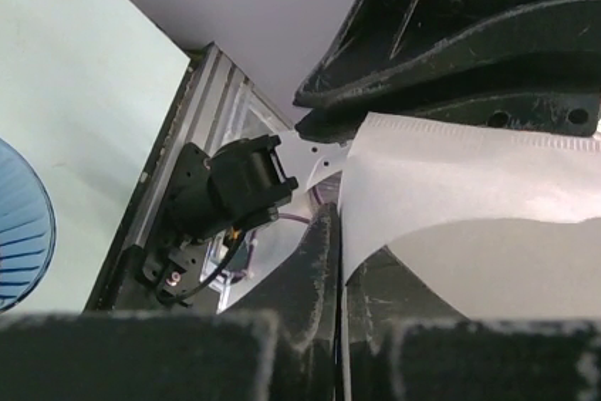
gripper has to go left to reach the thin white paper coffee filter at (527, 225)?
No.

